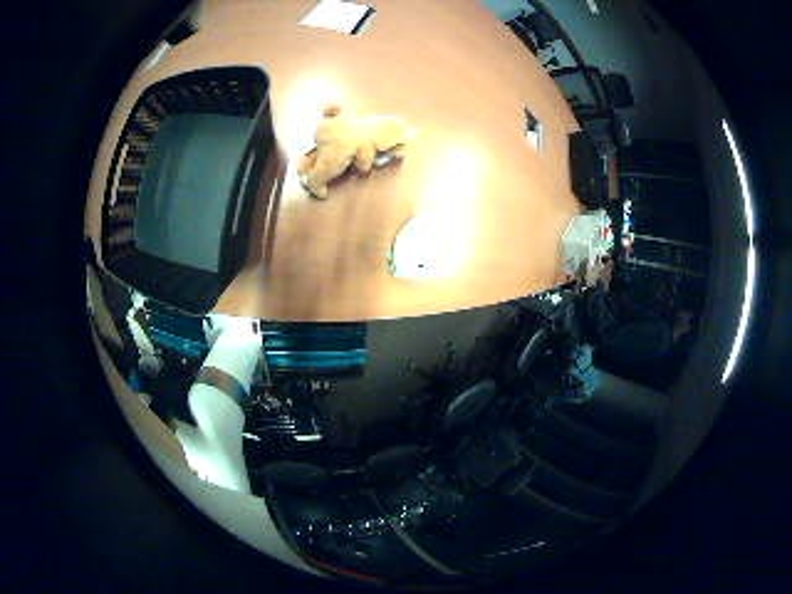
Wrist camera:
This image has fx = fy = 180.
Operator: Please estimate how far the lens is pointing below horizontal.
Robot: 59 deg
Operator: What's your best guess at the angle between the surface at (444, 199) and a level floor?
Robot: 0 deg
